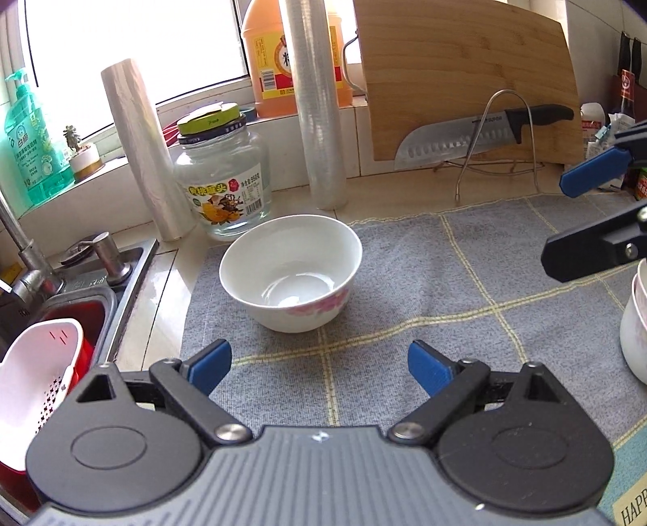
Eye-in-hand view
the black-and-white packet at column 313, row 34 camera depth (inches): Not in the image
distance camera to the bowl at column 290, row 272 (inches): 10.8
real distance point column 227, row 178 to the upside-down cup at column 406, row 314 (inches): No upside-down cup visible
